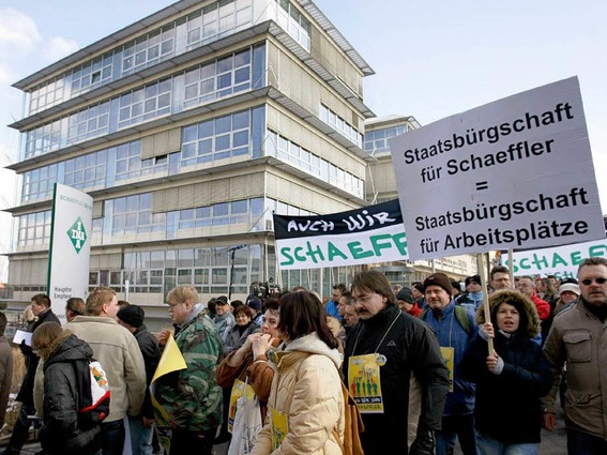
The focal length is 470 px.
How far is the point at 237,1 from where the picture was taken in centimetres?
2395

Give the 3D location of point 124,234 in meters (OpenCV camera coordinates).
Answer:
(-10.22, 0.43, 26.80)

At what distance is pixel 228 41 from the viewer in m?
23.5

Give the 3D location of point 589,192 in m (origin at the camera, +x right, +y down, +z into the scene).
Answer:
(1.90, -0.23, 3.08)

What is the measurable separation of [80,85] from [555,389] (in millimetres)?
33134

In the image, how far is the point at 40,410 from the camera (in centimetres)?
359

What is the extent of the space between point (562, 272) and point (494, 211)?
807cm

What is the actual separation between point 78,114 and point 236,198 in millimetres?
14643

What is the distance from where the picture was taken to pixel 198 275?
23.8 meters

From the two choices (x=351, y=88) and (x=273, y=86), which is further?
(x=351, y=88)

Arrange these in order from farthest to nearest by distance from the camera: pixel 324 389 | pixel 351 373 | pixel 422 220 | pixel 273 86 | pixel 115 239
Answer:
pixel 115 239, pixel 273 86, pixel 422 220, pixel 351 373, pixel 324 389

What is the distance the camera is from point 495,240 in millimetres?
3401

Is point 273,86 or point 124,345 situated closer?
point 124,345

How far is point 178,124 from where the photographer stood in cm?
2526

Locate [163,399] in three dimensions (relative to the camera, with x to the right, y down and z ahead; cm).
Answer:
(-110, 135, 365)

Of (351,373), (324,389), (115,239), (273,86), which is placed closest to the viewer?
(324,389)

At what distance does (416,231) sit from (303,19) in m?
24.8

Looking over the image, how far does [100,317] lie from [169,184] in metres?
22.2

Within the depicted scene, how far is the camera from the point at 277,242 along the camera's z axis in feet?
26.4

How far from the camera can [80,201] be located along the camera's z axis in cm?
829

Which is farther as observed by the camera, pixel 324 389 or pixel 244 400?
pixel 244 400

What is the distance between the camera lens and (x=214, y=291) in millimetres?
23221

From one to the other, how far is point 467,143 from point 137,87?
27.2 metres
